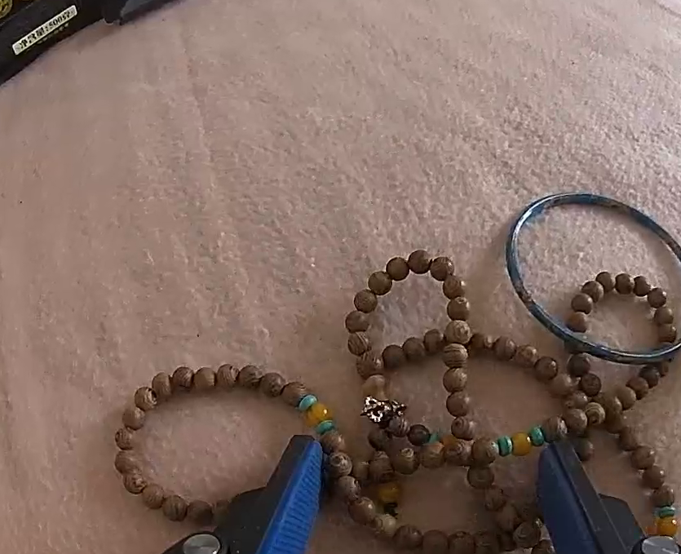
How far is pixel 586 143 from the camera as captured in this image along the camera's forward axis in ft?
0.593

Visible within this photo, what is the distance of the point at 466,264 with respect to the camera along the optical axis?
151 millimetres

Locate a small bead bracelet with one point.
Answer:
(621, 306)

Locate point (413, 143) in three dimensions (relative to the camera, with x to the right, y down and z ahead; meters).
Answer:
(0.026, -0.050, 0.182)

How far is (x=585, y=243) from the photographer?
0.154 meters

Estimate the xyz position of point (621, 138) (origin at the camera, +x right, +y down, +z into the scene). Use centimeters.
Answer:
(11.6, -6.2, 18.3)

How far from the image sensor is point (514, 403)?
12.6cm

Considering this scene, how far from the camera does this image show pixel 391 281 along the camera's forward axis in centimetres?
14.3

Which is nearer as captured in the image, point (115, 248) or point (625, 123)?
point (115, 248)

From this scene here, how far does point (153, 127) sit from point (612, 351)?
0.192 meters

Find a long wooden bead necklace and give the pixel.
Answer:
(450, 427)

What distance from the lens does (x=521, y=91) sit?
0.656 feet

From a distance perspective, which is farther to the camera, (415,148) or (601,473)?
(415,148)

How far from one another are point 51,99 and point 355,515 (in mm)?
249

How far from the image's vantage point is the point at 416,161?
0.177m

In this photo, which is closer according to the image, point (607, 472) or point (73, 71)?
point (607, 472)

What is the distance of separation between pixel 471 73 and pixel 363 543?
0.629 ft

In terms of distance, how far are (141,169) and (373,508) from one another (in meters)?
0.150

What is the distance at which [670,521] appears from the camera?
100mm
